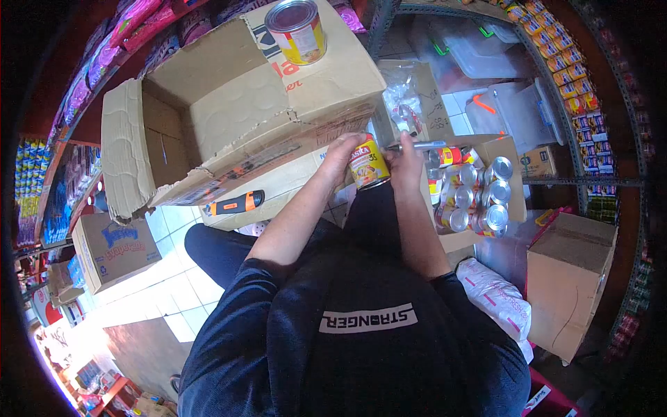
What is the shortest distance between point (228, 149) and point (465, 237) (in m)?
0.994

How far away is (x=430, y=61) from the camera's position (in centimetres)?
74.2

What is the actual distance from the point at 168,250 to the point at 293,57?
42.72 inches

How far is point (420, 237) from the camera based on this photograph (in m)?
0.363

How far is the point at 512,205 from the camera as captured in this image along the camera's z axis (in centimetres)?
56.5

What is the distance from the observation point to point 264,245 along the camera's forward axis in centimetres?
30.0

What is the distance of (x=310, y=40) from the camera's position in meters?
0.227

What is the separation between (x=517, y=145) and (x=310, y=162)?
3.015 feet

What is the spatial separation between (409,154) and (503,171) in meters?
0.377

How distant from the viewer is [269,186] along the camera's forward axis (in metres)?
0.477

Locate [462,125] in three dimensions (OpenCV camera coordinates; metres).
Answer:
(0.639, -0.431, 0.882)

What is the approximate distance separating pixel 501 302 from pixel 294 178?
82.4 cm

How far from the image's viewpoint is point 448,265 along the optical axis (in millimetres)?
345

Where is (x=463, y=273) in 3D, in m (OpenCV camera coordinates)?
(0.586, 0.292, 0.821)

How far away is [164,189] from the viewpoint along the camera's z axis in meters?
0.262

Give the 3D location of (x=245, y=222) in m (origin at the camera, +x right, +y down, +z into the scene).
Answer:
(-0.233, 0.031, 0.511)

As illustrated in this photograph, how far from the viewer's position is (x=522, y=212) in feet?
1.710
